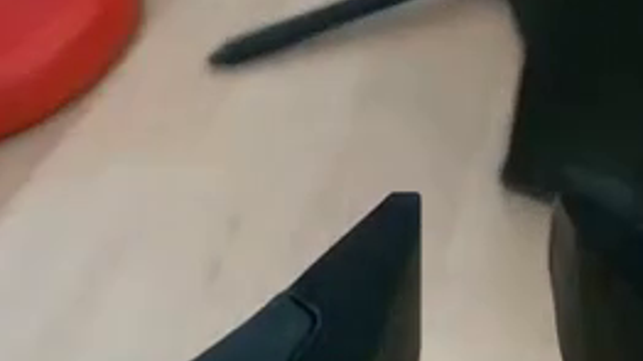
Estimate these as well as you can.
Q1. What depth does the camera see the spot at pixel [106, 268] at?
A. 0.476 metres
B. 0.250 metres
A1. B

Q2. distance camera the spot at pixel [138, 146]
A. 0.283 metres
B. 0.155 metres
A2. A

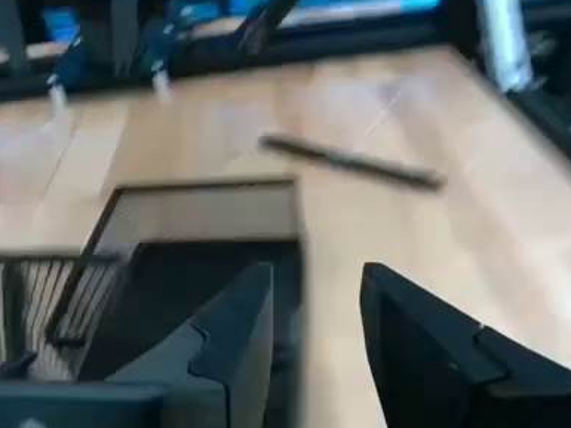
Q3. What depth does the camera see the spot at pixel [17, 168] at?
A. 0.247 metres
B. 0.152 metres
C. 0.094 metres
D. 0.400 metres
A3. D

Q4. distance camera the spot at pixel [530, 138]
A. 0.230 metres
B. 0.137 metres
C. 0.386 metres
A4. C

